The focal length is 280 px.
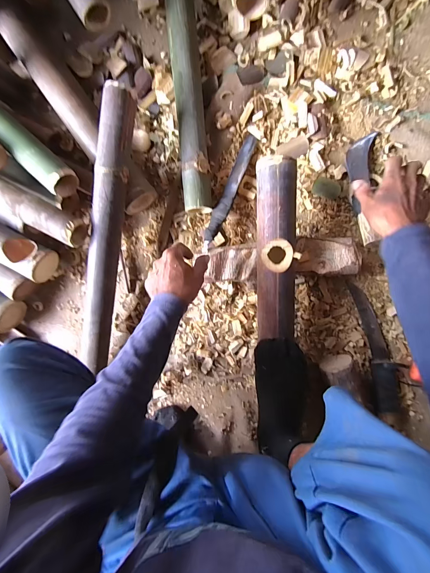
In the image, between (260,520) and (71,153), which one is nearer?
(260,520)

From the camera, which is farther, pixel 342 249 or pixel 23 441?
pixel 342 249

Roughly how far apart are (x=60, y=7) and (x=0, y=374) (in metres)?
0.78

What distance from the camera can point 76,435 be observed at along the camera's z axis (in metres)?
0.31

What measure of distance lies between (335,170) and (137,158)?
43.9 cm

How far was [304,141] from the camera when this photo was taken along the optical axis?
57.6 cm

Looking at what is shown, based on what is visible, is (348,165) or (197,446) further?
(197,446)

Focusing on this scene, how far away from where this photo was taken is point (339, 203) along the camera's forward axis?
587mm

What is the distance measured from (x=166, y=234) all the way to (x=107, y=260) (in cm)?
13.9

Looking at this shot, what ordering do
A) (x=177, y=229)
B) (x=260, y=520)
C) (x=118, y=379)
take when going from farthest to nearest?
(x=177, y=229) → (x=118, y=379) → (x=260, y=520)

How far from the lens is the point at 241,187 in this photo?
1.974ft

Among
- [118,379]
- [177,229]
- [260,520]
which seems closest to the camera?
[260,520]

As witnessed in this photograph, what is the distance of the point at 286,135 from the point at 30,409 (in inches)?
26.22

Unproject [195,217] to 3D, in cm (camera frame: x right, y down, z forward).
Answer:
(-4.2, -15.1, 61.7)

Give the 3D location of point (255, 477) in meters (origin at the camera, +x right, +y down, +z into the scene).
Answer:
(0.051, 0.239, 0.353)

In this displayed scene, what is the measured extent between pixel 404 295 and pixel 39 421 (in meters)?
0.54

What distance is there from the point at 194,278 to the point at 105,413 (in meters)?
0.23

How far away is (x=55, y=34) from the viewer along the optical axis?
0.64 metres

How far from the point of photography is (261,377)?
0.51 m

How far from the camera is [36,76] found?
0.59 m

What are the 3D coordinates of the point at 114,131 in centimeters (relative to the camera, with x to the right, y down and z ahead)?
(-18.3, -28.2, 51.2)

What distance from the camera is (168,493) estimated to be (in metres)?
0.39

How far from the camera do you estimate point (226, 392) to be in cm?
63.6
